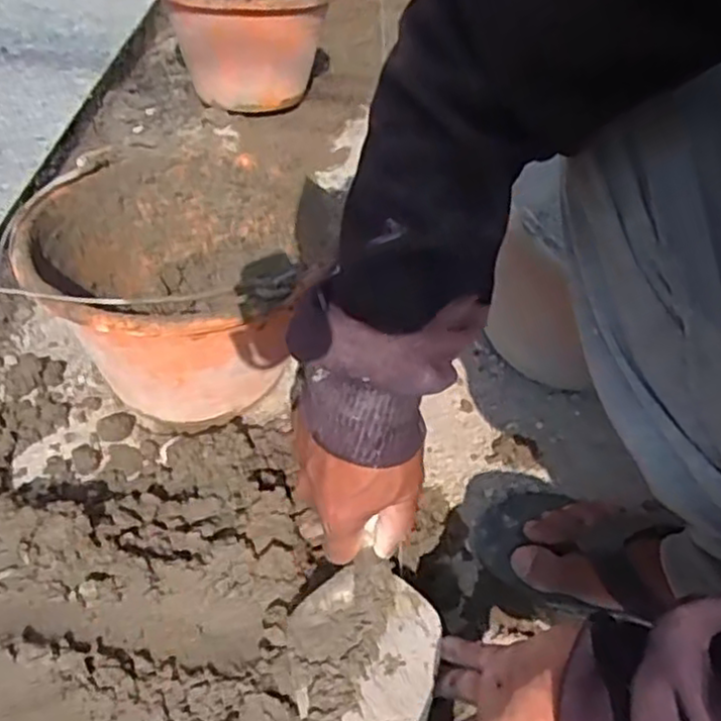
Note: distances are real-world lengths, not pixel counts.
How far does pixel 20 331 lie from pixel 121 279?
11.6cm

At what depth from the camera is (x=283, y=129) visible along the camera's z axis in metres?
1.06

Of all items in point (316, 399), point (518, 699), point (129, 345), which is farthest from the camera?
point (129, 345)

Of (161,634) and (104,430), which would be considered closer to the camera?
(161,634)

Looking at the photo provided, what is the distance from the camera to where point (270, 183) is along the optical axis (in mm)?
663

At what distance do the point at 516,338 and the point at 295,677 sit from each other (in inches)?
15.23

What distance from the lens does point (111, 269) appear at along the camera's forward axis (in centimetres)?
67.0

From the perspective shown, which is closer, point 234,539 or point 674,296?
point 674,296

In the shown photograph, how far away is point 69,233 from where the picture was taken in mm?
622

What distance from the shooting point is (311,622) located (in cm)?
44.0

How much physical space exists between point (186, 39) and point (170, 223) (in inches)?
16.98

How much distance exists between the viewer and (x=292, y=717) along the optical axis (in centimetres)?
41.0

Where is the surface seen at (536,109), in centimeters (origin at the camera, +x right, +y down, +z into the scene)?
(7.4, -10.5, 30.4)

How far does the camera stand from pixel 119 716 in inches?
16.10

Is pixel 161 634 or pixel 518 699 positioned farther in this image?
pixel 161 634

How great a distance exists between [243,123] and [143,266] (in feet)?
1.46

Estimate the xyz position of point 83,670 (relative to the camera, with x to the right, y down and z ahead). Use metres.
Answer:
(-0.163, 0.182, 0.422)

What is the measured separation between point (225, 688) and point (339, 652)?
2.70 inches

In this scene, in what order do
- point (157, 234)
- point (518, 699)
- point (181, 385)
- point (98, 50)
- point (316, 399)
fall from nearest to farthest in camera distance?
point (518, 699)
point (316, 399)
point (181, 385)
point (157, 234)
point (98, 50)

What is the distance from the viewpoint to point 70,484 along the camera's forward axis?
569 millimetres

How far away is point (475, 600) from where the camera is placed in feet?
1.74

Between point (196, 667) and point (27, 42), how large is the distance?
3.325 feet

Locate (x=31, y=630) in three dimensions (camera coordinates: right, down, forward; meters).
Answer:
(-0.200, 0.164, 0.437)
